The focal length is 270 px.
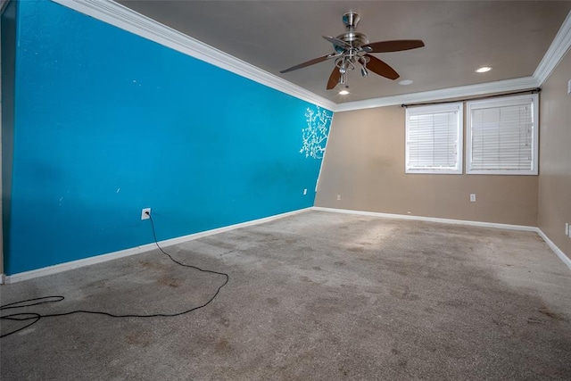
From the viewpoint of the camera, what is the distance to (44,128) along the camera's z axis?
2184 millimetres

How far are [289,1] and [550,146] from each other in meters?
3.62

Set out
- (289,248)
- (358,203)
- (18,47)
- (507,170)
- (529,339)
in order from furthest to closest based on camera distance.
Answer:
(358,203) > (507,170) > (289,248) > (18,47) > (529,339)

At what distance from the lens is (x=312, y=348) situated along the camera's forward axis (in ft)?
4.77

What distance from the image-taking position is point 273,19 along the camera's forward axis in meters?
2.53

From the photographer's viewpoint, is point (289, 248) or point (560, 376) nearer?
point (560, 376)

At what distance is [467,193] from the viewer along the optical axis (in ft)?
15.5

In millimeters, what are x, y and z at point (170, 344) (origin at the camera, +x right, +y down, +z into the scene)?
(-624, 840, 1484)

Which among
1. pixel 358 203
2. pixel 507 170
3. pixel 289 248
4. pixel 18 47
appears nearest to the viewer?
pixel 18 47

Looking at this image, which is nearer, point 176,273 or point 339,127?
point 176,273

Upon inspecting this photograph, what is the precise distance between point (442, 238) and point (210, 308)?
3.32 meters

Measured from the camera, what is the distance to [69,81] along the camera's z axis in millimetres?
2252

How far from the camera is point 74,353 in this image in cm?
141

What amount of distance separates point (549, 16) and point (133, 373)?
13.4ft

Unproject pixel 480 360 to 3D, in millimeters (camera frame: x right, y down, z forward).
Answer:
(972, 850, 1360)

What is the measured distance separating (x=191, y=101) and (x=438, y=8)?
261 centimetres

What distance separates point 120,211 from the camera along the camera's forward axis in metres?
2.81

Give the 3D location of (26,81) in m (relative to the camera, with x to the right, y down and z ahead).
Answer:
(-1.94, -0.82, 2.04)

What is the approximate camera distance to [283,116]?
4621 mm

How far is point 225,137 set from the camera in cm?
371

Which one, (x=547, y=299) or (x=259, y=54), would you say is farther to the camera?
(x=259, y=54)

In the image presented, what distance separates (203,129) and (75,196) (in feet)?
5.04

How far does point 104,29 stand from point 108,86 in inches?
18.4
